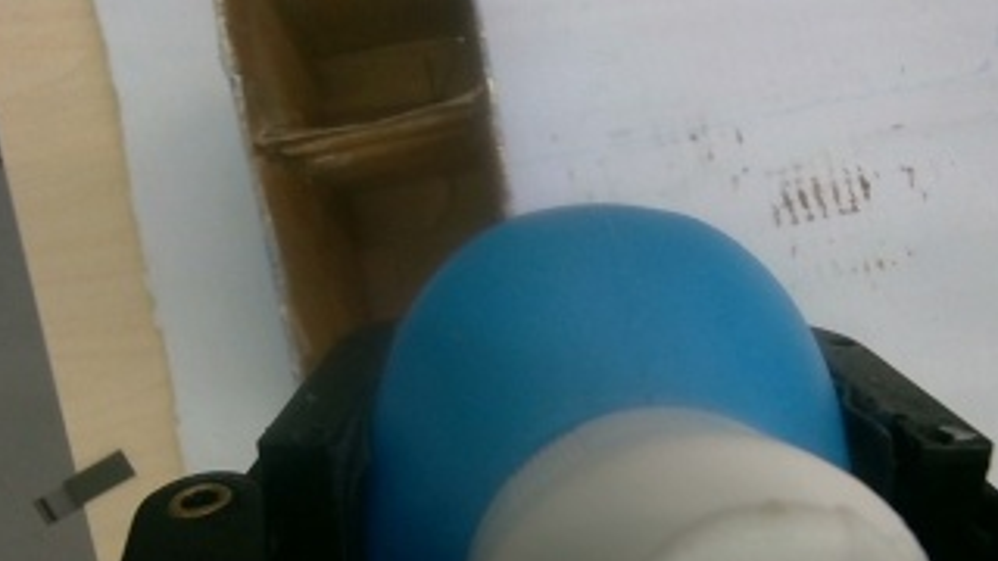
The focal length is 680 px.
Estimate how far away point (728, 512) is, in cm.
5.6
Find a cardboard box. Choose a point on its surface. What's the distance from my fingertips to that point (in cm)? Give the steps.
Where the fingertips would meet: at (582, 366), depth ≈ 11.4 cm
Cardboard box: at (347, 20), depth ≈ 39.3 cm
Ahead = object depth - fingertip depth = 39.3 - 11.4 = 27.9 cm
Right of the fingertips ≈ -11.3 cm
Down from the fingertips ≈ -18.3 cm
Total distance = sqrt(ahead^2 + right^2 + down^2) = sqrt(27.9^2 + (-11.3)^2 + (-18.3)^2) = 35.2 cm
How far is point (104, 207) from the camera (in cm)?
45.4
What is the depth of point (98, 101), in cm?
45.2
